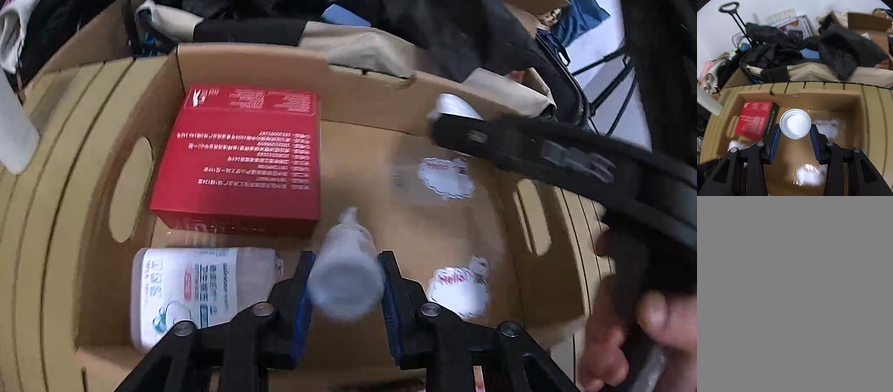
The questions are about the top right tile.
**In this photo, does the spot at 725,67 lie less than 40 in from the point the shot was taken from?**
yes

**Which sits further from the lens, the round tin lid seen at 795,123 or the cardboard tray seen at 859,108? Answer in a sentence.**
I'd go with the cardboard tray.

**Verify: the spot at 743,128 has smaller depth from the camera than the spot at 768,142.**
no

